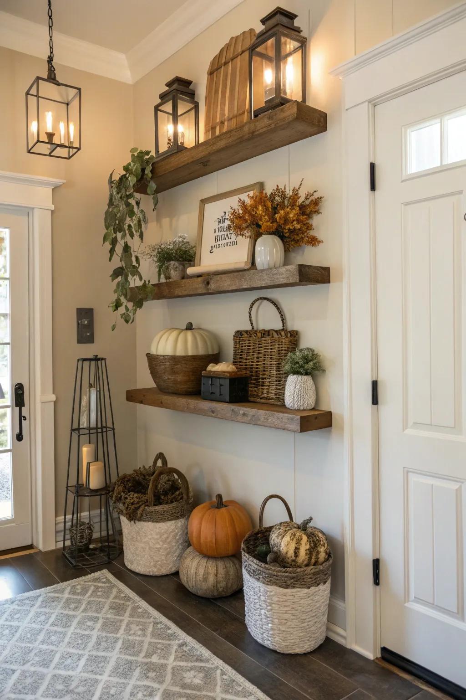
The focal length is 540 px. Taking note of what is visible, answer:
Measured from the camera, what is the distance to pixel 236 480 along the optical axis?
2762 mm

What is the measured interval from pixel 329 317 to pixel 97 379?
1.71 metres

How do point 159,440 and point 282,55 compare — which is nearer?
point 282,55

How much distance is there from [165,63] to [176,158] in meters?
0.83

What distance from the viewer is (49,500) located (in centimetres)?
318

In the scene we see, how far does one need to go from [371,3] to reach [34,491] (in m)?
3.00

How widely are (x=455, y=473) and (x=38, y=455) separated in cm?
234

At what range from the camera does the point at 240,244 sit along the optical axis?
2607 millimetres

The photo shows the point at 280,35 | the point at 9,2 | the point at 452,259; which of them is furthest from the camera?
the point at 9,2

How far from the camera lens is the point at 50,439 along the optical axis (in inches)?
125

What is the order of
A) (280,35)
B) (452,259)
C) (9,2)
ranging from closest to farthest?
(452,259)
(280,35)
(9,2)

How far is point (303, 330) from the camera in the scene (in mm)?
2365

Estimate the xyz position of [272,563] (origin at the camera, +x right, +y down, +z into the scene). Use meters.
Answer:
(0.16, 0.84, 2.12)

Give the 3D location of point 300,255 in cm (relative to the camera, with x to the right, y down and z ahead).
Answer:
(30, -42, 238)

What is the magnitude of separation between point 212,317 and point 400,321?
1.20 m

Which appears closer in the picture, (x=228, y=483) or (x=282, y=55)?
(x=282, y=55)

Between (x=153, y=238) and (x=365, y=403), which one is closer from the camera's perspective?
(x=365, y=403)

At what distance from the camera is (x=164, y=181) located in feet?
10.1

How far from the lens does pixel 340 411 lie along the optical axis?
2.19 m

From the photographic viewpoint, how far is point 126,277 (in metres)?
3.01

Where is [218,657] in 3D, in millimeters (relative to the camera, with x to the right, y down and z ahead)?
(-55, 1176, 2047)

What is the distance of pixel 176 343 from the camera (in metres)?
2.79

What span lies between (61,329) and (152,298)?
652 millimetres
